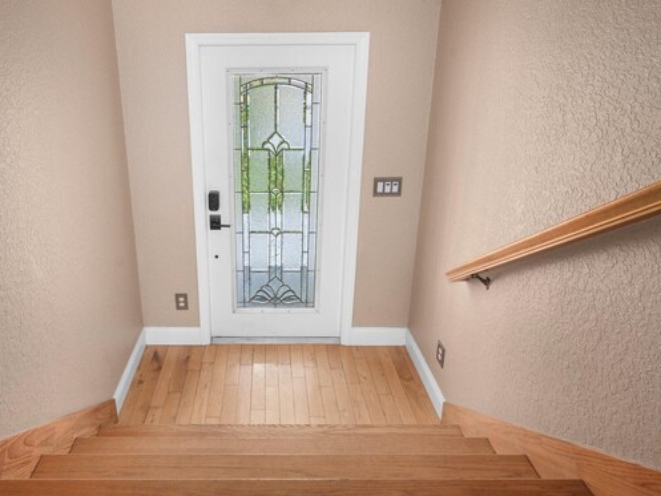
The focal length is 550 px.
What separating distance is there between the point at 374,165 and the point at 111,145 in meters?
1.57

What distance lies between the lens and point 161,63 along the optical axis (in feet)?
10.3

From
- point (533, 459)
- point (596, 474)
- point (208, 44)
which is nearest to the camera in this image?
point (596, 474)

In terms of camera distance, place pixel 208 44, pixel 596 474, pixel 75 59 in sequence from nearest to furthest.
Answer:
pixel 596 474
pixel 75 59
pixel 208 44

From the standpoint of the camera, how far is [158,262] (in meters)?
3.61

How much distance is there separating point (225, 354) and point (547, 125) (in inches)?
103

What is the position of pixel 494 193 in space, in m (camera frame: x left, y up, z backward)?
(-0.70, 0.23, -2.43)

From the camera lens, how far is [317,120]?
3.35m

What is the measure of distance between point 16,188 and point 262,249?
6.37 feet

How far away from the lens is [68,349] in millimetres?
2309

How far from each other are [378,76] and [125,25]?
4.83ft

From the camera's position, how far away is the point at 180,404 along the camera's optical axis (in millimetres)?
3262

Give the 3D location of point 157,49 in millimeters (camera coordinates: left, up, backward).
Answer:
(993, 1137, -3113)

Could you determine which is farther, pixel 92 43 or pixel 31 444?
pixel 92 43

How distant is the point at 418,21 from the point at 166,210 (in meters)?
1.89

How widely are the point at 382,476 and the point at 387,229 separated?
1972 mm

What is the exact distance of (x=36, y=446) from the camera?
6.43 ft

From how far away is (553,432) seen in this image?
1.90m

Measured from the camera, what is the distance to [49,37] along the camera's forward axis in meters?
2.13

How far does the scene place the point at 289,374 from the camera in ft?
11.9

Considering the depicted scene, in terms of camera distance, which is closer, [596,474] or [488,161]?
[596,474]

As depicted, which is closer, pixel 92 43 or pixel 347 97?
pixel 92 43

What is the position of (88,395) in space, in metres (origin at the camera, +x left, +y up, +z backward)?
(1.17, -0.72, -2.59)
